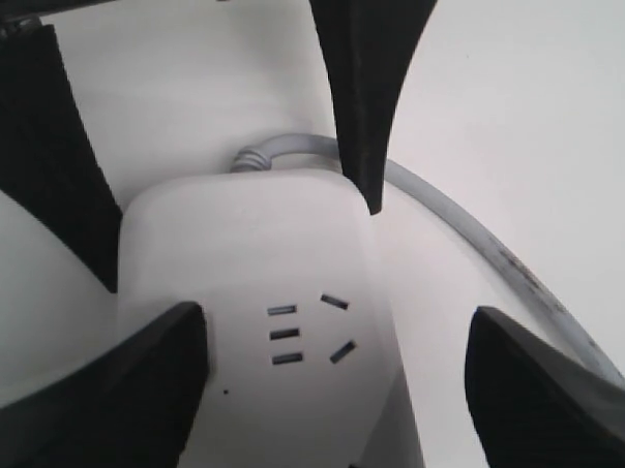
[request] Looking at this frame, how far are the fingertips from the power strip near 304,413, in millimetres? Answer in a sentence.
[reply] The gap from the gripper tips to the power strip near 304,413 is around 12 millimetres.
